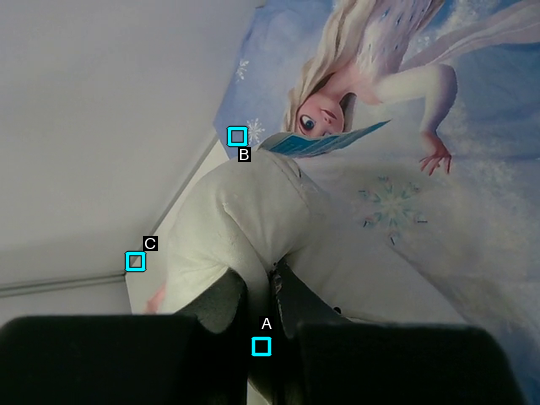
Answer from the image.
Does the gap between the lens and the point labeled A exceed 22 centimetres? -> no
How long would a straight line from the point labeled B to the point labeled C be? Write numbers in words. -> seventy-two centimetres
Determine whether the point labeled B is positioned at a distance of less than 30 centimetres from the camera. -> no
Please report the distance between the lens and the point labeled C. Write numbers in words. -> one hundred two centimetres
